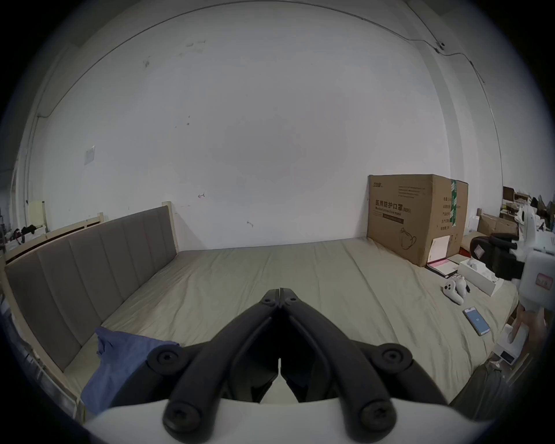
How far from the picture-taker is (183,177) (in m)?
1.021

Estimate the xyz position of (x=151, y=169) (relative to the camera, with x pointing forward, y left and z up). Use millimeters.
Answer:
(974, 970, 406)

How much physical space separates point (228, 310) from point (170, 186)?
0.983 meters

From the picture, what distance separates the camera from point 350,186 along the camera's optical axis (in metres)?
1.147

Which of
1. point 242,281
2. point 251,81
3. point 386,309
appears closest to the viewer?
point 386,309

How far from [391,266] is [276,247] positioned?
73.3 centimetres

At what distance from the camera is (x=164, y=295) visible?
1.846 ft

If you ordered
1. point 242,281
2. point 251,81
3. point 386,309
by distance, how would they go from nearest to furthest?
1. point 386,309
2. point 242,281
3. point 251,81

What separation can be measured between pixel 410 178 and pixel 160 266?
1.565 m

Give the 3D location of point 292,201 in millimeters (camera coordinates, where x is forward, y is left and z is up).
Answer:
(1134, -103, 146)

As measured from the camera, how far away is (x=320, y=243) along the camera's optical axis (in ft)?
3.740

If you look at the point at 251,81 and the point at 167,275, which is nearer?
the point at 167,275

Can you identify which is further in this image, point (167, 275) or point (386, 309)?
point (167, 275)

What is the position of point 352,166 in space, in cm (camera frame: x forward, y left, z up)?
(111.4, -56.3, 42.4)

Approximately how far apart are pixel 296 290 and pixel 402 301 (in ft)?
1.408

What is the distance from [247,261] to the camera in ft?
3.020

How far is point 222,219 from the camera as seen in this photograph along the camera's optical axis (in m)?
1.112

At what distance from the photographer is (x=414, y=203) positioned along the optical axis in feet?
2.322

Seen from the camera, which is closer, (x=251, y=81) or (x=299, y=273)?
(x=299, y=273)

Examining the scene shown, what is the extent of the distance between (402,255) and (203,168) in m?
1.421

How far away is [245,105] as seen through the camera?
0.949 m

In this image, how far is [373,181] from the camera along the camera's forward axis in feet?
3.588

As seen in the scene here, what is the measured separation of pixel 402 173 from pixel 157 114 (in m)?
2.128
